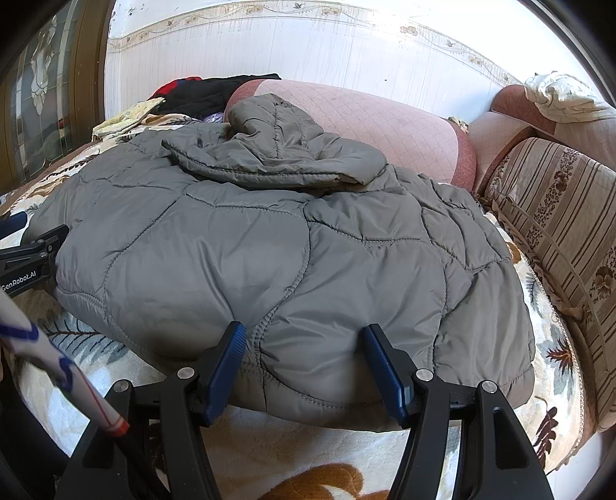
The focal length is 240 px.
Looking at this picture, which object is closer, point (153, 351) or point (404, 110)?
point (153, 351)

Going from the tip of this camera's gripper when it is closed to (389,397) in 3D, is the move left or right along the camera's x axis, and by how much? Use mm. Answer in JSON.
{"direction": "right", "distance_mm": 29}

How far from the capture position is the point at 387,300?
114 millimetres

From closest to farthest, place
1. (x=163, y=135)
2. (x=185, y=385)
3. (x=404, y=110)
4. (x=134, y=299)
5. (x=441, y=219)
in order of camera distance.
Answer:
1. (x=185, y=385)
2. (x=134, y=299)
3. (x=441, y=219)
4. (x=163, y=135)
5. (x=404, y=110)

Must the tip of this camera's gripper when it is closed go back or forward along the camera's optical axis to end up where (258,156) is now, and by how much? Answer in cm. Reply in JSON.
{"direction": "forward", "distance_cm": 4.7}

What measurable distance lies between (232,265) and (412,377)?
0.093 m

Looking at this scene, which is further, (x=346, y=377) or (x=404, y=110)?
(x=404, y=110)

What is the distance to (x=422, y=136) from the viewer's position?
539 mm

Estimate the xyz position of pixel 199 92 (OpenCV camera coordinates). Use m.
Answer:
(-0.376, -0.619, 0.615)

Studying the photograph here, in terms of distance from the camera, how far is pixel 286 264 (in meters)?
0.119

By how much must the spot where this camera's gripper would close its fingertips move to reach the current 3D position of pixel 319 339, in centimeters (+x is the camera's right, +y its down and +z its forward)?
(0.6, -0.3, -2.8)

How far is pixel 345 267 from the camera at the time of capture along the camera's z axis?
0.121 metres

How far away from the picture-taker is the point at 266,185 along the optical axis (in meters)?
0.168

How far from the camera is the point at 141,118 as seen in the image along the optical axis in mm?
574

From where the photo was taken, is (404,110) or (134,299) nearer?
(134,299)

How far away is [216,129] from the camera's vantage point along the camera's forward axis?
25.9 cm

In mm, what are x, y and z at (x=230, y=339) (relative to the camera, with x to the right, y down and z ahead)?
(-30, 30, 90)

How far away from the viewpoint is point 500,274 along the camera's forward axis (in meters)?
0.143

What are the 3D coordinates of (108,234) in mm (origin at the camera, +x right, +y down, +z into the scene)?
(-123, -19, 109)

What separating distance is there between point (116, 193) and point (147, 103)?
0.844 metres

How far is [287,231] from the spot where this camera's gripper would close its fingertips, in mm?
57

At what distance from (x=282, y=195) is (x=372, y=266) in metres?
0.082

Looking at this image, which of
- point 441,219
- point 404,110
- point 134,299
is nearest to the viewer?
point 134,299

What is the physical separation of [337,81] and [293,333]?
0.940 metres

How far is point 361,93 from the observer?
569 millimetres

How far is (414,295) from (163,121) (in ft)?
2.818

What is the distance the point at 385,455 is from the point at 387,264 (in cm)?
13.1
